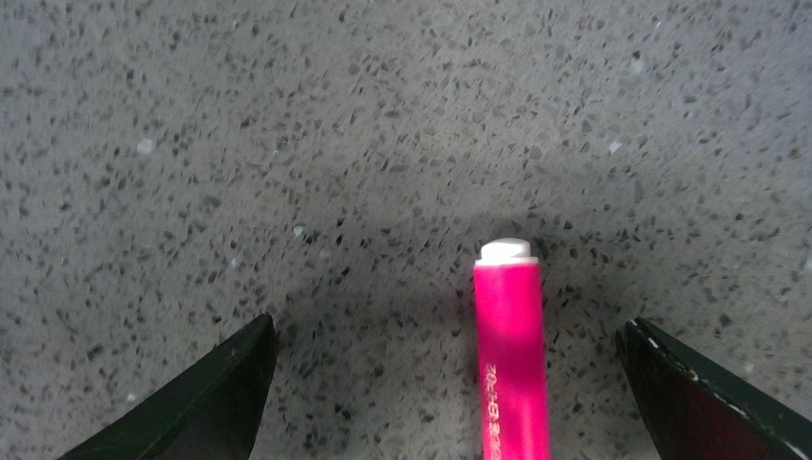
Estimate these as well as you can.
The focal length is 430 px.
Prompt: Find the left/right offset of the pink pen relative to the tips of the gripper. I need it in centimetres. Format: JSON Count right as positive.
Response: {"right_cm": 1.4}

